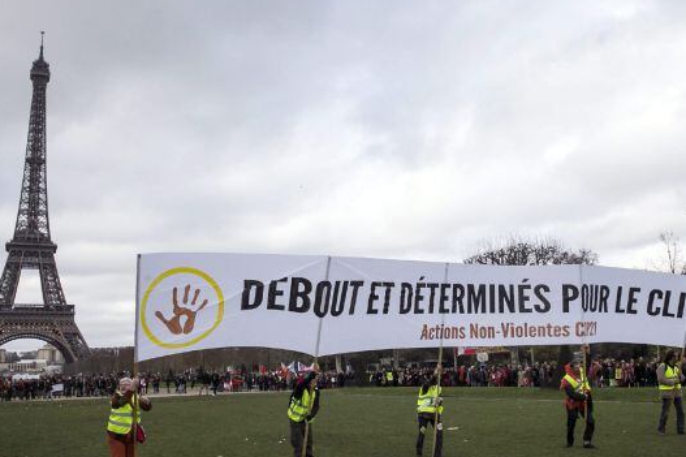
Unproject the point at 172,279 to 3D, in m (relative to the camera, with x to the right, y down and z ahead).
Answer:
(-2.34, 0.71, 9.41)

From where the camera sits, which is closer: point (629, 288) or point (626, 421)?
point (629, 288)

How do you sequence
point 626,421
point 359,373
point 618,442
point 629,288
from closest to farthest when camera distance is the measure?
1. point 629,288
2. point 618,442
3. point 626,421
4. point 359,373

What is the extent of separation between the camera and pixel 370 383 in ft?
203

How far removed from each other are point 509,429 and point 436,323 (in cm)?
1081

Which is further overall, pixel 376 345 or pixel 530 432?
pixel 530 432

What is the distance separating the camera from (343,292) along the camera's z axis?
10.1 m

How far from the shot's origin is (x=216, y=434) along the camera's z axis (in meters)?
20.0

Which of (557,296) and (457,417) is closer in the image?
(557,296)

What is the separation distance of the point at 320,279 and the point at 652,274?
5.82 metres

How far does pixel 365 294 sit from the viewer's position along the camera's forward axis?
33.1 ft

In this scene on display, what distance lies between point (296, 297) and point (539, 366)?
41472 millimetres

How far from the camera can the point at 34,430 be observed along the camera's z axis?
22602 mm

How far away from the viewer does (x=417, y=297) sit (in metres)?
10.2

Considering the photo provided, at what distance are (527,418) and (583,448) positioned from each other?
26.3 ft

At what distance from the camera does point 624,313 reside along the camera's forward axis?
1118cm

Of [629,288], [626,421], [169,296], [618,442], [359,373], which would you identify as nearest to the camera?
[169,296]

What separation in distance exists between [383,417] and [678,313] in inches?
578

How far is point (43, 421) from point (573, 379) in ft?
68.9

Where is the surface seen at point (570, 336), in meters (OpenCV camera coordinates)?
(3.55, 1.69, 10.52)

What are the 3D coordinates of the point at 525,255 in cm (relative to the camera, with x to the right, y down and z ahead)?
(1825, 279, 6809)

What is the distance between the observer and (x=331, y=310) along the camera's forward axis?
9.99 meters

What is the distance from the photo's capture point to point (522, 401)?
105 ft
